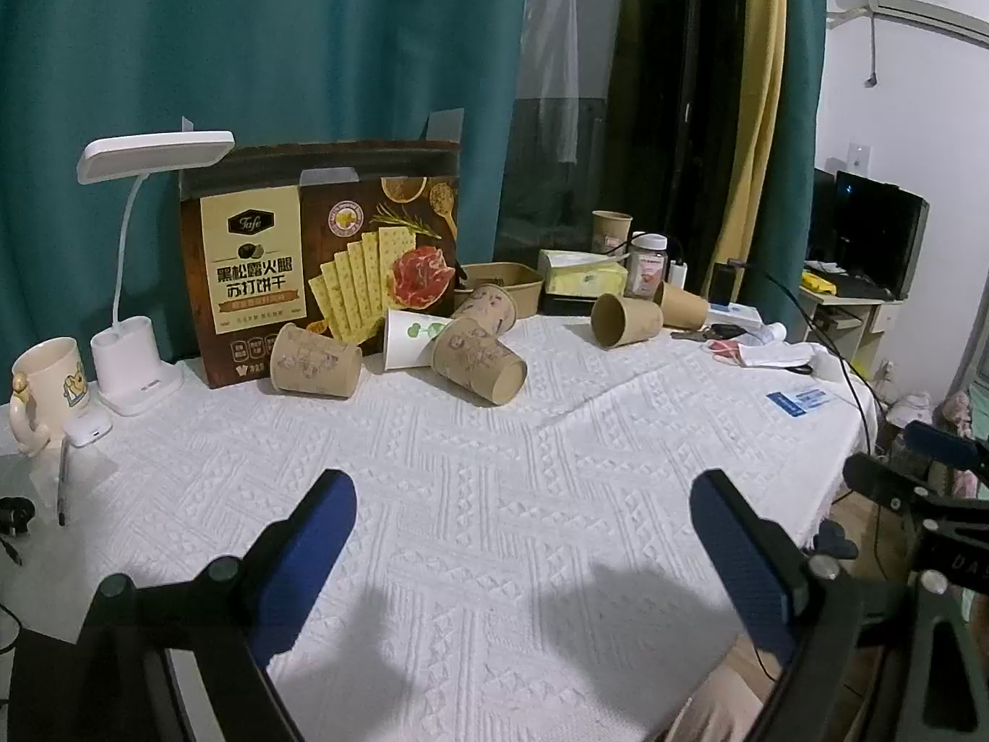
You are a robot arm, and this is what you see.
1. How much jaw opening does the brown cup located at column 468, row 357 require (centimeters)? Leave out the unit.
6.0
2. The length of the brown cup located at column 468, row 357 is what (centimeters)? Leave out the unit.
10.1
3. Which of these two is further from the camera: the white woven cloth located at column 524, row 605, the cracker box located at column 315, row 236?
cracker box
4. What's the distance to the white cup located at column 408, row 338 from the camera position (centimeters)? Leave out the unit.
47.4
